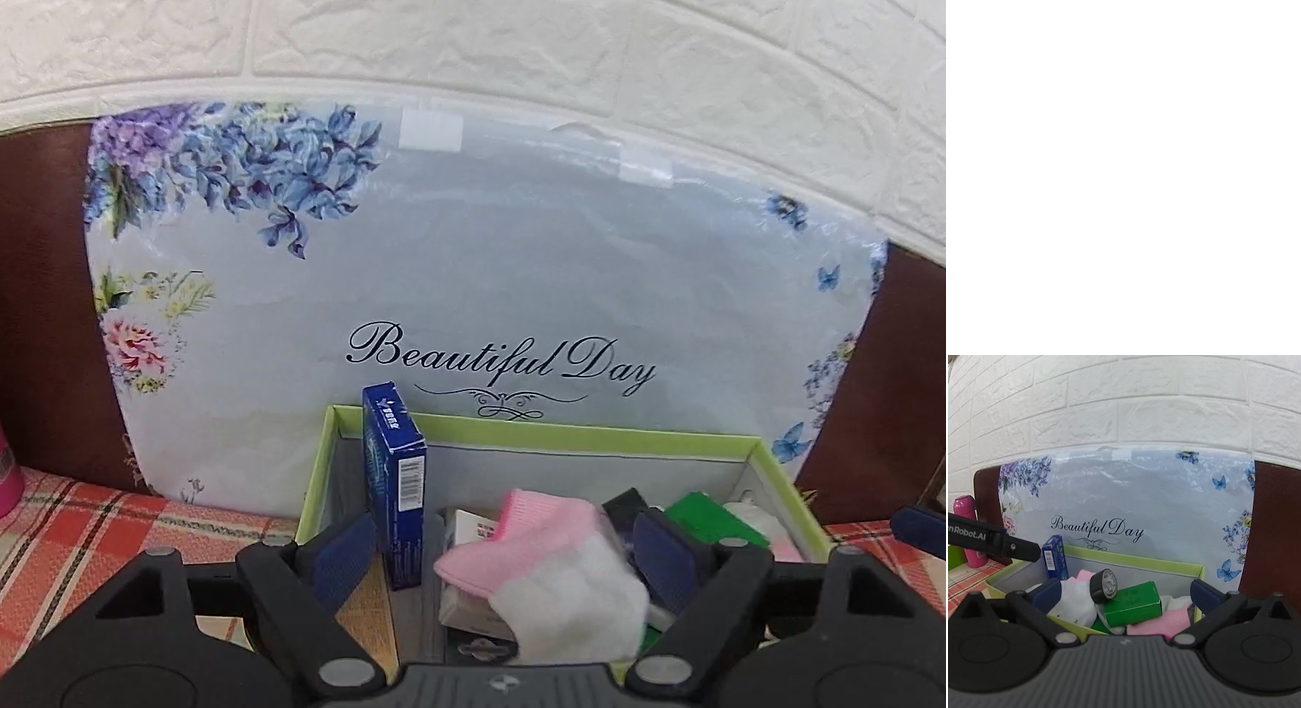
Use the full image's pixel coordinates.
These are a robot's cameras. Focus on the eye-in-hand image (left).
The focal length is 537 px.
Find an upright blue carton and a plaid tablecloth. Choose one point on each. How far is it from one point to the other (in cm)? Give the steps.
Upright blue carton: pixel (395, 482), depth ≈ 25.0 cm
Plaid tablecloth: pixel (79, 548), depth ≈ 26.0 cm
Offset in the image plane ≈ 23.7 cm
Depth offset = 26.0 - 25.0 = 1.0 cm
Total distance = √(offset in the image plane² + depth offset²) = √(23.7² + 1.0²) = 23.7 cm
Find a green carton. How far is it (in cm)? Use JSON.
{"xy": [709, 517], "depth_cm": 27.6}
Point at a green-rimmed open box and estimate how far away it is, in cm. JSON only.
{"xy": [547, 435], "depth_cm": 31.6}
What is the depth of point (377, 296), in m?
0.267
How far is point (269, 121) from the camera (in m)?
0.219
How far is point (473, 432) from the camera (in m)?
0.310
